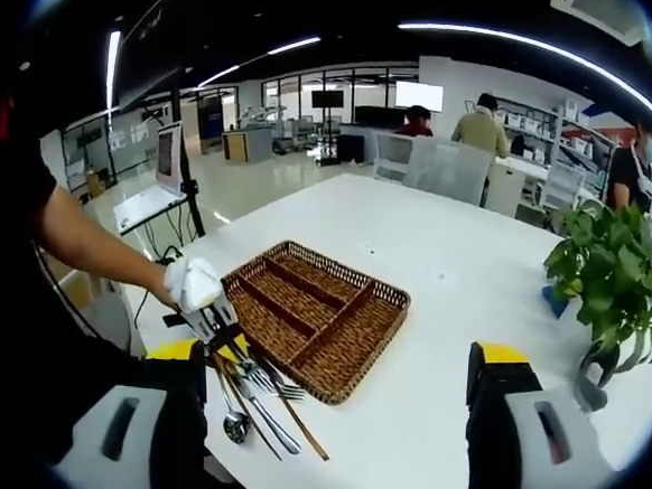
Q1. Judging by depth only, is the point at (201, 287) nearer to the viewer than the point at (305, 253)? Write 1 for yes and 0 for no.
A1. 1

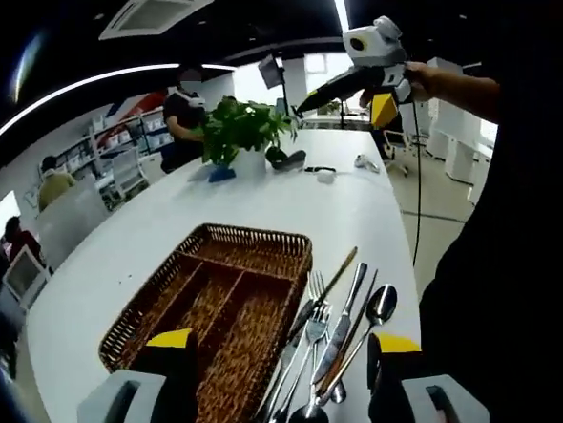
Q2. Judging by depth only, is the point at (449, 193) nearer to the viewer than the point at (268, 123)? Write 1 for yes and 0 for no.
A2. 0

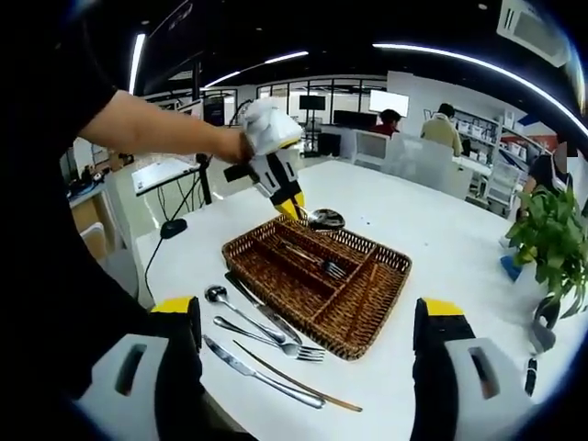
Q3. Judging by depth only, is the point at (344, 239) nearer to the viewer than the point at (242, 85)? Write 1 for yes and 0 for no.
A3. 1

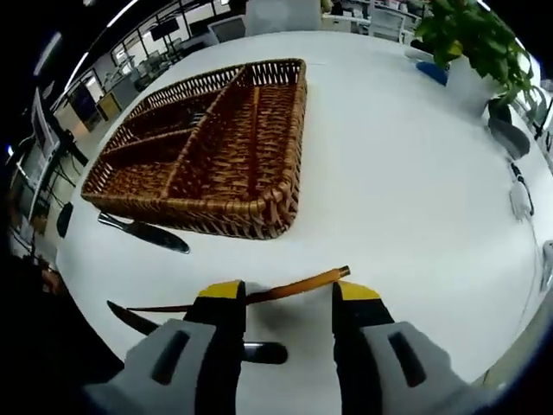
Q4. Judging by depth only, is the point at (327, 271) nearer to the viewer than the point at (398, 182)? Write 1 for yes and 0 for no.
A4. 1

